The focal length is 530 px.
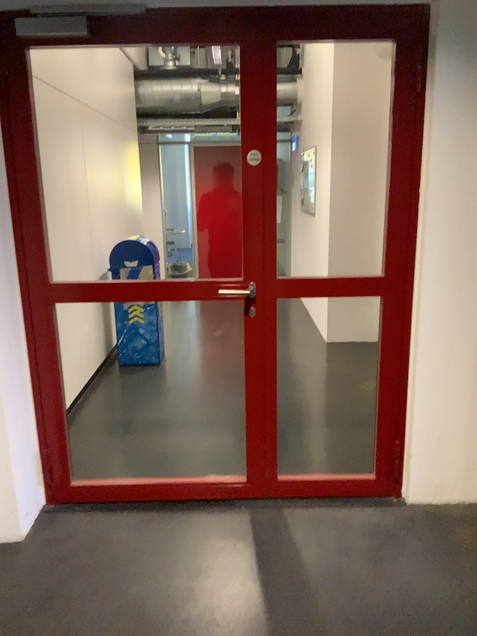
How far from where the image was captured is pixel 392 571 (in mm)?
2092

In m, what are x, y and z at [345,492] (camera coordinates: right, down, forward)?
(0.52, 0.86, 2.59)

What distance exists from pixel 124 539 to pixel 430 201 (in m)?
1.96

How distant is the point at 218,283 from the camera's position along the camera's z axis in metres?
2.42

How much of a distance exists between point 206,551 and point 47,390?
1.01 metres

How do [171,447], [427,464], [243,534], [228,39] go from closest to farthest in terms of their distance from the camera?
[228,39] → [243,534] → [427,464] → [171,447]

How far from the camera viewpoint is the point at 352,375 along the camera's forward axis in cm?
434

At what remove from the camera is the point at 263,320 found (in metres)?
2.40

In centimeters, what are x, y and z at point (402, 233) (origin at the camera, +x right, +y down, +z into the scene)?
(71, -36, 231)

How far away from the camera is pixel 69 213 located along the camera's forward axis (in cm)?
364

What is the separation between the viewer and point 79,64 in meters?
4.00

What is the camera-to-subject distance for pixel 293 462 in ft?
9.61

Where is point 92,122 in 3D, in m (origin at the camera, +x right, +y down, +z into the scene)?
(-1.19, -1.57, 4.28)

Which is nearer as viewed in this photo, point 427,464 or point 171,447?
point 427,464

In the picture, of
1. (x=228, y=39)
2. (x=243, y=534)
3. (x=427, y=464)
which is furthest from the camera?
(x=427, y=464)

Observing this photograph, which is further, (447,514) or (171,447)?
(171,447)

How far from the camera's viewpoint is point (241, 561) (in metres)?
2.16

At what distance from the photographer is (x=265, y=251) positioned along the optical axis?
7.62 ft

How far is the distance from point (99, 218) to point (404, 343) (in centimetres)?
301

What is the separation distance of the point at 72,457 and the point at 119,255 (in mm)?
1900

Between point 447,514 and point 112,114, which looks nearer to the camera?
point 447,514

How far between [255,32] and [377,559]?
7.15 ft

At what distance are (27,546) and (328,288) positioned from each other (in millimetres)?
1734
